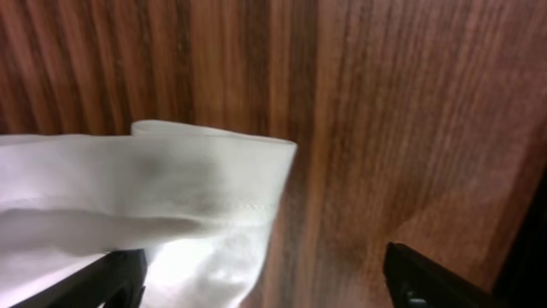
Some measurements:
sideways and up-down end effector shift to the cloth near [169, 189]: 3.1 cm left, 2.5 cm up
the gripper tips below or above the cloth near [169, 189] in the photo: below
